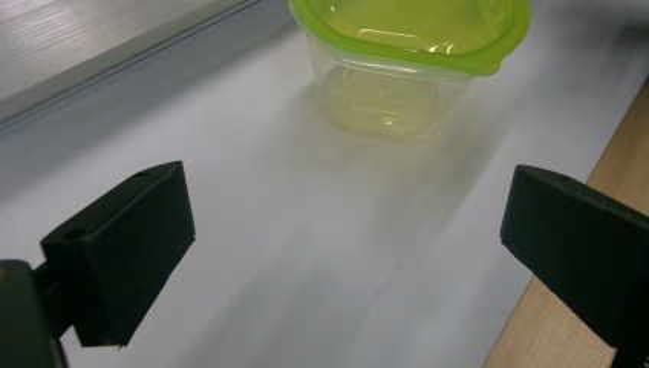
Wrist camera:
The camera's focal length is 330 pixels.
Along the viewing direction, how far away is the green-lidded tub located at <410, 59>? Reply in plain English. -> That's 12.6 cm.
What depth does the camera see the surface at <221, 120> at? Reply in plain English. -> It's 18.1 cm away.
Tell me how far into the scene the surface at <48, 20> sits, measured from the camera. Reply in plain English. -> It's 19.9 cm away.
